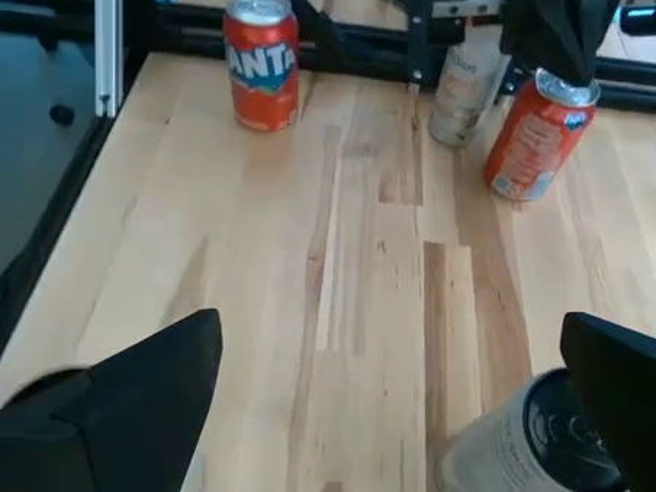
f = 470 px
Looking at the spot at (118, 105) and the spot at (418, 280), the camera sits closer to the spot at (418, 280).
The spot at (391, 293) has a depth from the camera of 402 millimetres.
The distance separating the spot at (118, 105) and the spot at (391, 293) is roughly 346 millimetres.
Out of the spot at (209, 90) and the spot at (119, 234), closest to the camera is the spot at (119, 234).
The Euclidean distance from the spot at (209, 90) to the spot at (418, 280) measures 314 millimetres.
